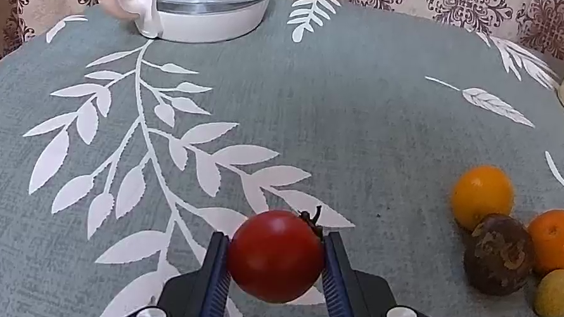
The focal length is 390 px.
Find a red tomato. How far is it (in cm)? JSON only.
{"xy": [275, 253], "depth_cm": 10.9}
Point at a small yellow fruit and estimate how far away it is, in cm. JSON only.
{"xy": [556, 297], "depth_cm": 14.8}
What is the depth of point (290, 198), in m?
0.210
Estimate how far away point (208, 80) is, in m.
0.296
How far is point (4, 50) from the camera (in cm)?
56.5
